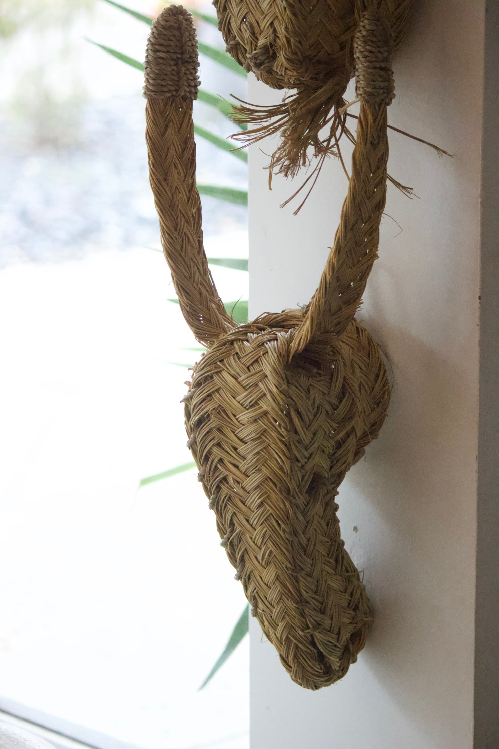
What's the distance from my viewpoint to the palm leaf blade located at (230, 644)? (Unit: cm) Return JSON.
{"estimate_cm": 88.7}
